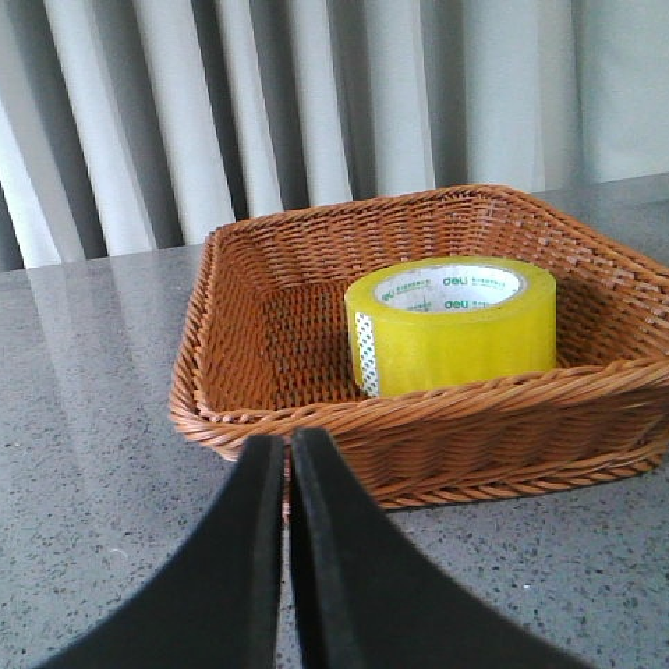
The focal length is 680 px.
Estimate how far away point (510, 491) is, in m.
0.294
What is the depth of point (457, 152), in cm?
79.2
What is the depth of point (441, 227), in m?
0.549
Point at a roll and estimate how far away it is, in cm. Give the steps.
Position in the image: (452, 325)
Endpoints: (349, 337), (555, 304)
Apparent size = √((555 − 349)² + (337 − 304)²) = 209 px
True size ≈ 10.5 cm
Depth = focal length × true size ÷ apparent size = 680 × 10.5 ÷ 209 = 34.2 cm
